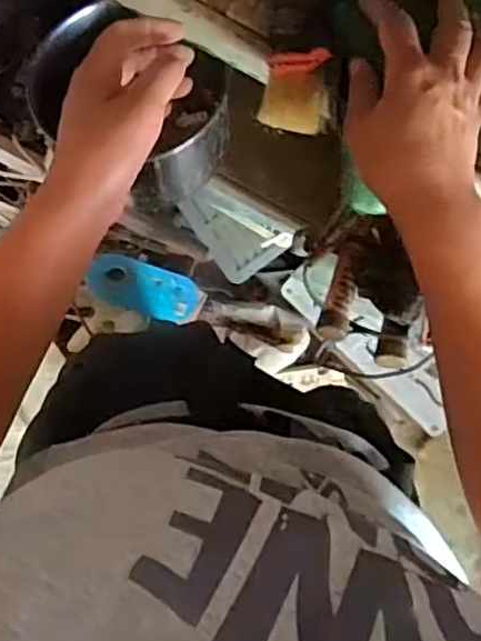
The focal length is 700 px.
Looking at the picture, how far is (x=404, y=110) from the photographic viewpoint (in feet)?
1.339

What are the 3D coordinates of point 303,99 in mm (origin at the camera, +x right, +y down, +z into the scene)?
(43, -153, 469)

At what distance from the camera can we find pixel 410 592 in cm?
28.7

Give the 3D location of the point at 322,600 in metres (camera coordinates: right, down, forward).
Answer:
(0.029, 0.101, 0.271)

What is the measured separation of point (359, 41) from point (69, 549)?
1.225ft

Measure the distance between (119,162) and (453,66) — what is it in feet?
0.690

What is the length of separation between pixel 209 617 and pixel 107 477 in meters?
0.066

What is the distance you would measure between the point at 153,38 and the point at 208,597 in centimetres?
33.2

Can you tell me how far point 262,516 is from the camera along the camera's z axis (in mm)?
290

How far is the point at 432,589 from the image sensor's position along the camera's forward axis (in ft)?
0.962

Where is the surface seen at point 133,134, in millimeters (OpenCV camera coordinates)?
(-62, -108, 393)

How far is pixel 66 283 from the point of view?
40.4 centimetres

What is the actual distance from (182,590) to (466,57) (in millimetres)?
351

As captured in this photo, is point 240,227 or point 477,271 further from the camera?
point 240,227

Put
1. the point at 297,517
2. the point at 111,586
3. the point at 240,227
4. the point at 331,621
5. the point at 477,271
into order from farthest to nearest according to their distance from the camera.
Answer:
the point at 240,227 > the point at 477,271 > the point at 297,517 > the point at 331,621 > the point at 111,586

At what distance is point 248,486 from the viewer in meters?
0.306

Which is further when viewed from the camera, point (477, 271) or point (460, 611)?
point (477, 271)

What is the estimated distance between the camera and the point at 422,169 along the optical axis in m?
0.395

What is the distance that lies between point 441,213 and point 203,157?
1.166 ft

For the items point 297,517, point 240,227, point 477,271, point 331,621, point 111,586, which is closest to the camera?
point 111,586

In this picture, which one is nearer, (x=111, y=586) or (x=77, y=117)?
(x=111, y=586)

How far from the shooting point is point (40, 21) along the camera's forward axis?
2.440 ft

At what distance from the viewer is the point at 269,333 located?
4.282ft
